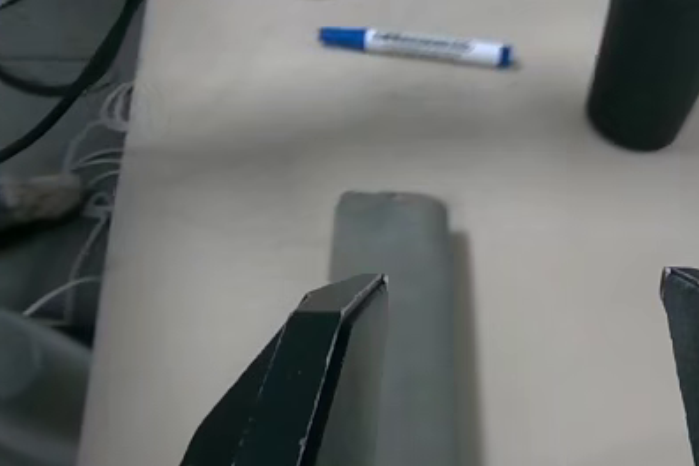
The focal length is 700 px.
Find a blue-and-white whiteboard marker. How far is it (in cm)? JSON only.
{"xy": [466, 52], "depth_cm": 42.1}
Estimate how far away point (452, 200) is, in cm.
35.3
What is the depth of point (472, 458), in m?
0.27
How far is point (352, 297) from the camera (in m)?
0.09
